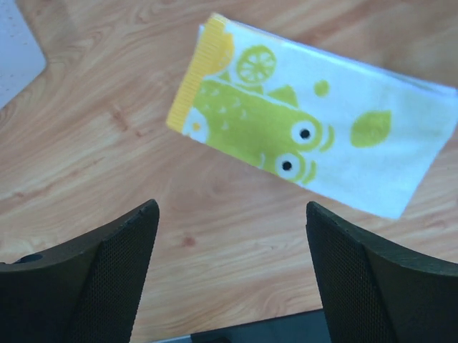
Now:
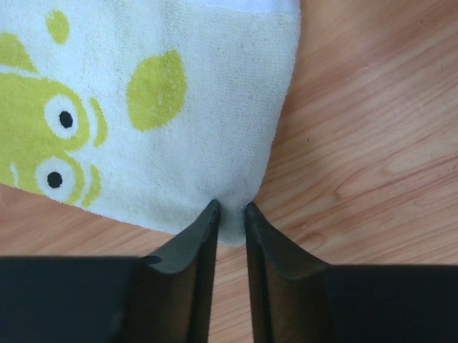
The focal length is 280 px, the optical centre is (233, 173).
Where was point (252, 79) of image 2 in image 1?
[429, 133]
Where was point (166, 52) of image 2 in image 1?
[384, 112]
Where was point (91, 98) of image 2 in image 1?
[329, 125]
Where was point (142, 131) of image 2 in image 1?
[357, 149]
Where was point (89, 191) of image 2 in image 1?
[308, 176]
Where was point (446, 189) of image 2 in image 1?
out of view
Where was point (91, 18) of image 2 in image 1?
[345, 88]
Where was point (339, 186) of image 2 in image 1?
out of view
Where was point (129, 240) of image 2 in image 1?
hidden
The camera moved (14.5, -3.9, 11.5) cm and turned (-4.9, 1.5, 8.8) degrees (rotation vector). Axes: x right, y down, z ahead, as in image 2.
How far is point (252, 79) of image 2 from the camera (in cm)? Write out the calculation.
Same point in image 1: (429, 133)
Lens distortion: small
Corrected for the turn = (429, 133) rotated by (4.9, -1.5, -8.8) degrees = (412, 80)
Disparity in x = 412 - 252 = 160 px
Pixels from centre = 412 - 233 = 179 px
Depth = (focal length · move right - pixels from centre · move ahead) / disparity = (280 · 14.5 - 179 · 11.5) / 160 = (4060 - 2058.5) / 160 = 2001.5 / 160 = 12.5 cm
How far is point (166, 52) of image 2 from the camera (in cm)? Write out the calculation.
Same point in image 1: (384, 112)
Lens distortion: small
Corrected for the turn = (384, 112) rotated by (4.9, -1.5, -8.8) degrees = (365, 65)
Disparity in x = 365 - 166 = 199 px
Pixels from centre = 365 - 233 = 132 px
Depth = (focal length · move right - pixels from centre · move ahead) / disparity = (280 · 14.5 - 132 · 11.5) / 199 = (4060 - 1518) / 199 = 2542 / 199 = 12.8 cm
